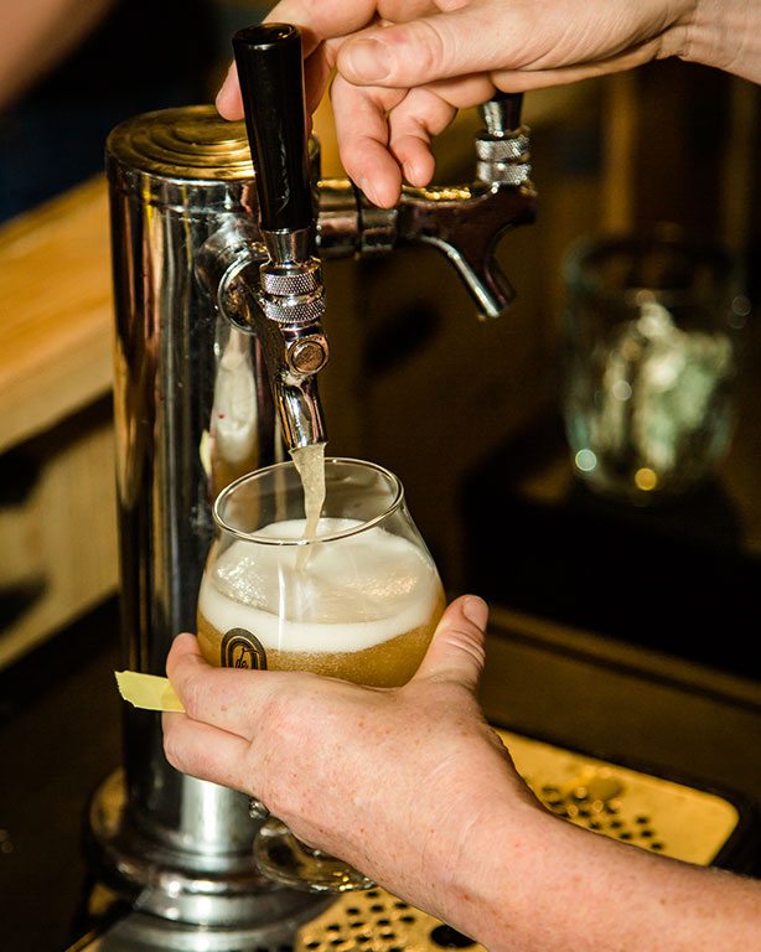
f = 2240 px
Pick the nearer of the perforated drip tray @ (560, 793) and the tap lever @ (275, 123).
the tap lever
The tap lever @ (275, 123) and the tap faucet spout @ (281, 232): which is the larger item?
the tap faucet spout
